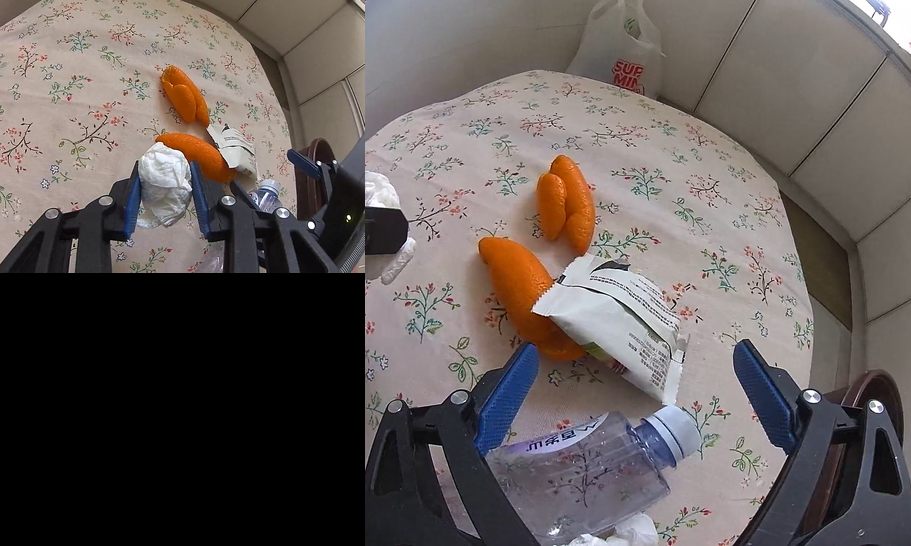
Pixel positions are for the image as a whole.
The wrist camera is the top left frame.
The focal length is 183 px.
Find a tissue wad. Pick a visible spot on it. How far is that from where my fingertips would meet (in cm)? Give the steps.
Where the fingertips would meet: pixel (167, 169), depth ≈ 13.1 cm
Tissue wad: pixel (165, 186), depth ≈ 9.4 cm
Ahead = object depth - fingertip depth = 9.4 - 13.1 = -3.7 cm
Right of the fingertips ≈ -0.1 cm
Down from the fingertips ≈ 0.0 cm
Distance = sqrt(ahead^2 + right^2 + down^2) = sqrt((-3.7)^2 + (-0.1)^2 + 0.0^2) = 3.7 cm
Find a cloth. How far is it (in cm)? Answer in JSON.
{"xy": [53, 104], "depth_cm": 17.4}
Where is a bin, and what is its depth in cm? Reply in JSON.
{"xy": [302, 196], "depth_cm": 28.3}
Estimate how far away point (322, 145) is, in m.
0.370
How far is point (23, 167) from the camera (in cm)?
13.7
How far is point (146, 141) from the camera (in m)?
0.204
